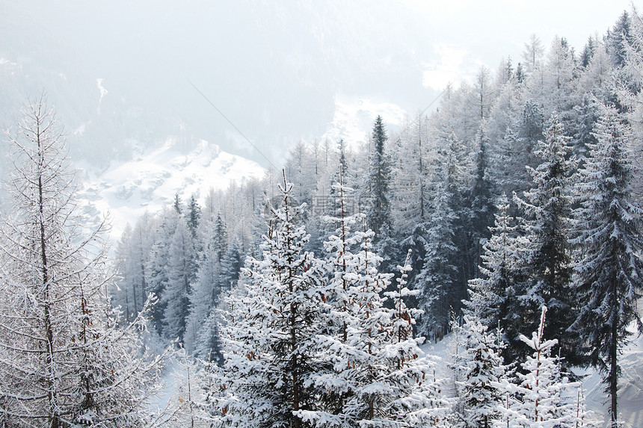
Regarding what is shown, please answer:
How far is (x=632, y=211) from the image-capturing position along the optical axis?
16.5 m

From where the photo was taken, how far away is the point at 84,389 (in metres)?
8.84

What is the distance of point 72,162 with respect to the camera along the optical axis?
9648mm

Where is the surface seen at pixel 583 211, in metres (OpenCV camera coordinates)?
(10.31, -0.09, 17.12)

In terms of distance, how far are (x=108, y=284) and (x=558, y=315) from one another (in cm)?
1685

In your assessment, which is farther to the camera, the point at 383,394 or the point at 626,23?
the point at 626,23

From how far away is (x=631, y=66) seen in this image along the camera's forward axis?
19766mm

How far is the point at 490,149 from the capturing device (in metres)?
35.4

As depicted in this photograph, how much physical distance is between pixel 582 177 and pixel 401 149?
87.6 feet

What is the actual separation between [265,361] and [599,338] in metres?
14.4

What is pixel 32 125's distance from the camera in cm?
942

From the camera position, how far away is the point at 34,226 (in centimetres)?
893

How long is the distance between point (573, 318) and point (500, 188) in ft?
53.8

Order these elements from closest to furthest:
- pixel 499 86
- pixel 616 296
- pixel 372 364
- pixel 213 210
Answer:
pixel 372 364
pixel 616 296
pixel 499 86
pixel 213 210

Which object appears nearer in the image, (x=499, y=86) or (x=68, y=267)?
(x=68, y=267)

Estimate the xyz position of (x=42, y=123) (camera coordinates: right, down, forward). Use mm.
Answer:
(-6083, -1971, 9484)

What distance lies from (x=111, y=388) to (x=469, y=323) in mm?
9481

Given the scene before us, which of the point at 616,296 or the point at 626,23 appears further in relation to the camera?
the point at 626,23

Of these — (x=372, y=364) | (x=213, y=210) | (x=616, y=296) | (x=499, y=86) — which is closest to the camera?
(x=372, y=364)

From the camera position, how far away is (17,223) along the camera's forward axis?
8914 mm

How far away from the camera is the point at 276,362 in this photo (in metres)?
8.98

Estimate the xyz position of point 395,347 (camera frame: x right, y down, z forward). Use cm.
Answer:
(132, 237, 772)

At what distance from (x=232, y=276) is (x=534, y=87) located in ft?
116
